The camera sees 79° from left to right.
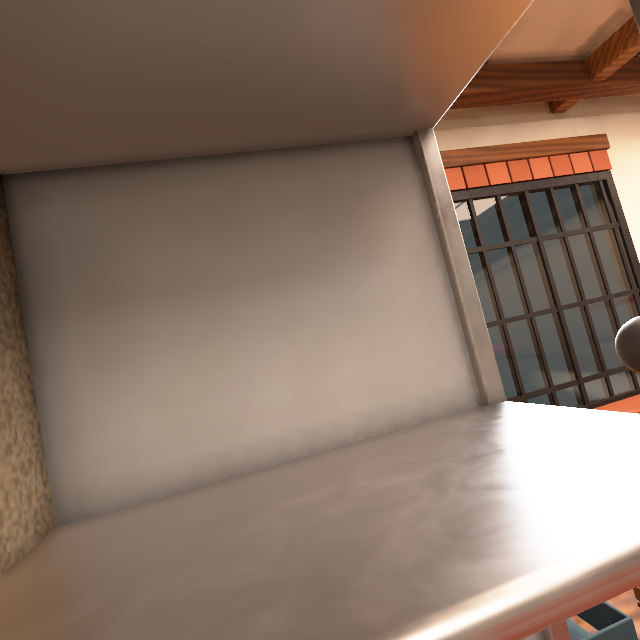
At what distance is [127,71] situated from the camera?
1.130ft

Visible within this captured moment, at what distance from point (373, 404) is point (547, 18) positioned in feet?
8.364

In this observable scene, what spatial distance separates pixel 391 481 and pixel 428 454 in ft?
0.216

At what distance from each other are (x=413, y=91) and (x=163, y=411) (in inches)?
18.90

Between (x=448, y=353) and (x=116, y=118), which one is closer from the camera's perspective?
(x=116, y=118)

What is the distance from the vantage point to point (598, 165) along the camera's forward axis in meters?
2.574

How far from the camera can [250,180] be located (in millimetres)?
506

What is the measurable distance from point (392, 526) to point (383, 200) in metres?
0.424

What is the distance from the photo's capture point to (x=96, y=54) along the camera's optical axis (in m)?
0.321

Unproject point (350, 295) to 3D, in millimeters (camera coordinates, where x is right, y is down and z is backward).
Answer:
(40, -32, -512)

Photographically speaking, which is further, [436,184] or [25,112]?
[436,184]

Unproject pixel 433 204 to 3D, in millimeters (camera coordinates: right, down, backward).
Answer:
(161, -163, -547)

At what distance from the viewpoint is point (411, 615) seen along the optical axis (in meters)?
0.161

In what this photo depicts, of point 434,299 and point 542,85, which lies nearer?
point 434,299

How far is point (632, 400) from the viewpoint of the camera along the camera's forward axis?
89.74 inches

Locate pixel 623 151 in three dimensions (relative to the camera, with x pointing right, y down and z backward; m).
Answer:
(2.140, -1.188, -2.725)

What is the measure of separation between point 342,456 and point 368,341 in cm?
15.1

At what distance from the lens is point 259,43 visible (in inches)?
13.65

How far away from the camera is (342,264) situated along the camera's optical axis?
0.516 meters

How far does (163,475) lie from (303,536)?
0.247m

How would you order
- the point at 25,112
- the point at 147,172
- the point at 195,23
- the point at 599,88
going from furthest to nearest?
the point at 599,88, the point at 147,172, the point at 25,112, the point at 195,23

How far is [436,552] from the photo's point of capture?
20.2 cm

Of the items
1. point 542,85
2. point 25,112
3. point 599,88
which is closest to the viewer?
point 25,112
